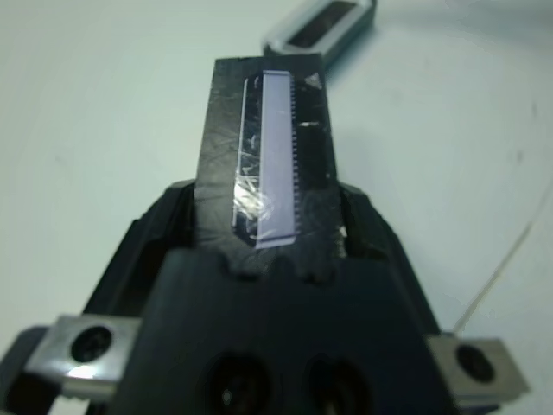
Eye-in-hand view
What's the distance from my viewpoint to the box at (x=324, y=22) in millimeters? 205mm.
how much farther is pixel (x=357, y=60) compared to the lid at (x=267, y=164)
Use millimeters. 113mm.
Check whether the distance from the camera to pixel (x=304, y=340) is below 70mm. Yes.
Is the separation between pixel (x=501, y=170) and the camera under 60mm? No.
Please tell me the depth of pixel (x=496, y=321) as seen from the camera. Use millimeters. 109mm.
